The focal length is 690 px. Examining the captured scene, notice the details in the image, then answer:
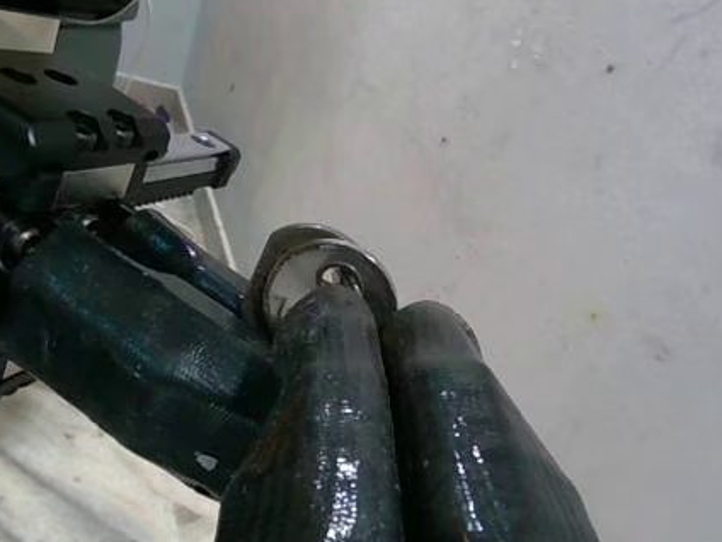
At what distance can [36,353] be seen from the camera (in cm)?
10.9

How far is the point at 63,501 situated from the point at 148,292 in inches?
41.00

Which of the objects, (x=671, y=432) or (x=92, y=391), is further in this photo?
(x=671, y=432)

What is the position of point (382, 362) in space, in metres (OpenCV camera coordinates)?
(0.002, 0.010, 0.079)

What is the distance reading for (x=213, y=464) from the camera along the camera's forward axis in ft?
0.33

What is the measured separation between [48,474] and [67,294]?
1.06m

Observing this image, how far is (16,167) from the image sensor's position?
10.7 centimetres

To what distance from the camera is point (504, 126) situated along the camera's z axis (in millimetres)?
771

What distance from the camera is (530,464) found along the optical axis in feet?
0.21

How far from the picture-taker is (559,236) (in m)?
0.68

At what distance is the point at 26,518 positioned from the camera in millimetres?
960

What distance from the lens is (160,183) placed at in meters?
0.15

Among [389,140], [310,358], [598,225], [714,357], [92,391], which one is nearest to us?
[310,358]

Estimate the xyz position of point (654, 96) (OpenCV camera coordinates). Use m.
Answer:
(0.250, -0.149, 0.602)

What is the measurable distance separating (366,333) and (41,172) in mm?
63

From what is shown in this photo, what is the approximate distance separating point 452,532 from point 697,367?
54.3 centimetres

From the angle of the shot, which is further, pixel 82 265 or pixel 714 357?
pixel 714 357
